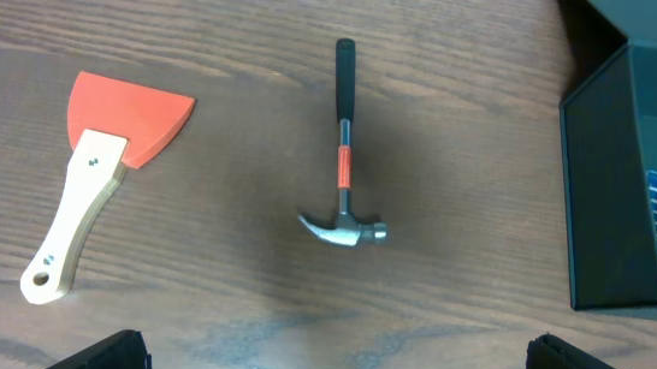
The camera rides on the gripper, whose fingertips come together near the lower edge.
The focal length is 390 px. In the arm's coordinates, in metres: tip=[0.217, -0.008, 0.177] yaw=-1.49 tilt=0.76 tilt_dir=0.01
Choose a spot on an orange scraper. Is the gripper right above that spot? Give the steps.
Orange scraper: pixel (128, 118)
Going straight down, the gripper lands at: (318, 344)
Offset right in the picture ≈ -0.154 m
Offset up in the picture ≈ 0.168 m
Picture right, in the arm's axes = (cos(yaw), sin(yaw)) = (cos(-1.49), sin(-1.49)) = (0.081, -0.997)
Picture up, in the arm's axes = (-sin(yaw), cos(yaw)) = (0.997, 0.081)
Move = offset right * picture right + offset up * picture up = -0.154 * (0.081, -0.997) + 0.168 * (0.997, 0.081) = (0.155, 0.167) m
Target = tip + move = (0.217, -0.008) + (0.155, 0.167) = (0.372, 0.159) m
Distance to move = sqrt(0.155^2 + 0.167^2) = 0.228 m
Lined up (within 0.02 m)? 0.228 >= 0.02, so no
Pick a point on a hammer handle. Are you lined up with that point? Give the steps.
Hammer handle: pixel (344, 46)
Going straight down, the gripper lands at: (318, 344)
Offset right in the picture ≈ 0.017 m
Offset up in the picture ≈ 0.246 m
Picture right, in the arm's axes = (cos(yaw), sin(yaw)) = (cos(-1.49), sin(-1.49)) = (0.081, -0.997)
Picture up, in the arm's axes = (-sin(yaw), cos(yaw)) = (0.997, 0.081)
Move = offset right * picture right + offset up * picture up = 0.017 * (0.081, -0.997) + 0.246 * (0.997, 0.081) = (0.247, 0.003) m
Target = tip + move = (0.217, -0.008) + (0.247, 0.003) = (0.464, -0.005) m
Distance to move = sqrt(0.247^2 + 0.003^2) = 0.247 m
Lined up (within 0.02 m)? 0.247 >= 0.02, so no
